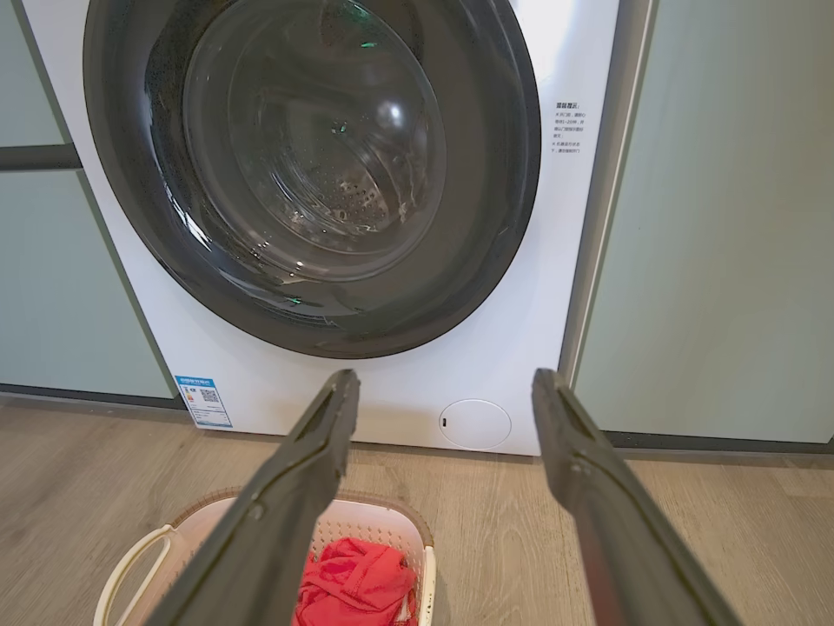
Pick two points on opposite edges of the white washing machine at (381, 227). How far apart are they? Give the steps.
Physical size ≈ 60.3 cm
Opposite edges: (107, 227), (581, 227)
Apparent size = 581 - 107 = 474 px
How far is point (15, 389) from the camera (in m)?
0.80
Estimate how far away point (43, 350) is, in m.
0.71
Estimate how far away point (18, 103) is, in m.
0.48
